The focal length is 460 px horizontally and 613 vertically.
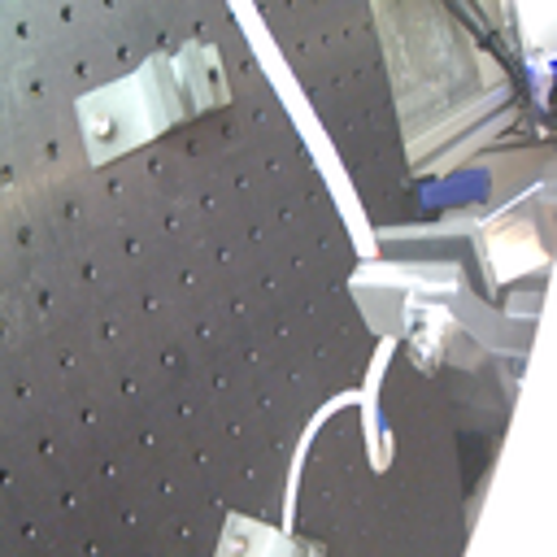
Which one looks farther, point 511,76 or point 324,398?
point 511,76

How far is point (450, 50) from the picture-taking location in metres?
0.539

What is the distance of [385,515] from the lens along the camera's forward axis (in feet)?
1.174

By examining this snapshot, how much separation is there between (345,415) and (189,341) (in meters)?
0.132

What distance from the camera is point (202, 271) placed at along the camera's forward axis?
0.847ft

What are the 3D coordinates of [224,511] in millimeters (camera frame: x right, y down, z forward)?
(-32, 105, 269)

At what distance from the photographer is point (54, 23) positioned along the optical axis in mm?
204

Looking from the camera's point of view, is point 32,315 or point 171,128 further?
point 171,128

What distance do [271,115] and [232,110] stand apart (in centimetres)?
2.9

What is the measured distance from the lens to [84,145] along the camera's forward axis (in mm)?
217

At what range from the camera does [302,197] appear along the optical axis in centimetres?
29.9

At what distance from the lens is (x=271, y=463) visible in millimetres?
289

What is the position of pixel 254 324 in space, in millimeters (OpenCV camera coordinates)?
(-13, 19, 280)

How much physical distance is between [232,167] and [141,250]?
2.64 inches

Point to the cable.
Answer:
[311,119]

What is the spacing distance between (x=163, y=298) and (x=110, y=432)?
0.061m

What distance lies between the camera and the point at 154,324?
242 millimetres

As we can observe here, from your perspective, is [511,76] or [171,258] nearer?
[171,258]
